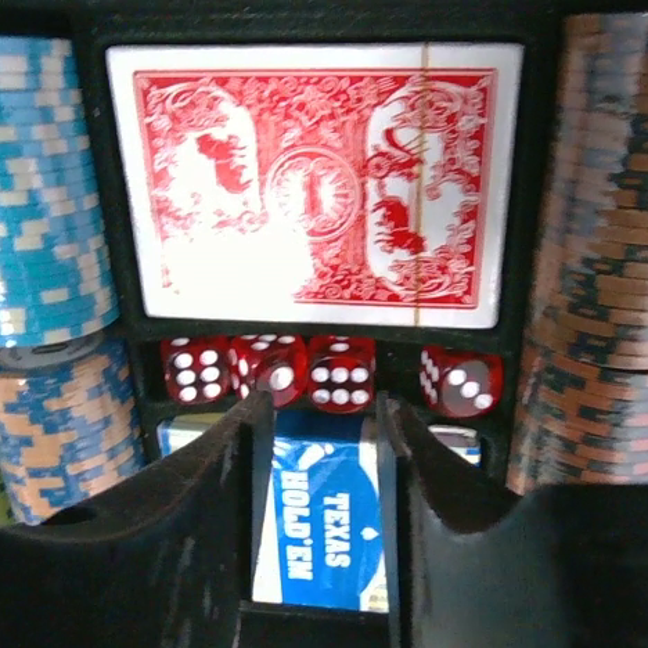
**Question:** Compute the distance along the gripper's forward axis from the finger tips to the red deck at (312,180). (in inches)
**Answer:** 1.3

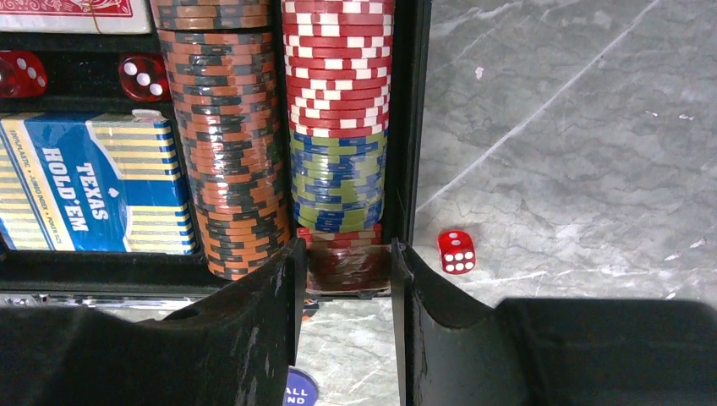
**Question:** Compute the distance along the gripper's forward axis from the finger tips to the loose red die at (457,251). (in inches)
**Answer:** 0.8

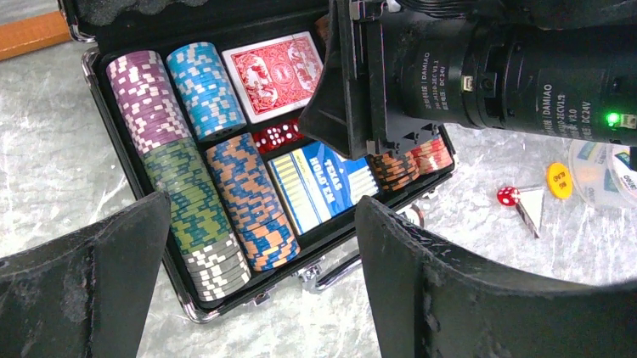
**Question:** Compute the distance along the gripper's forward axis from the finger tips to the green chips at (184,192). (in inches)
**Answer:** 2.2

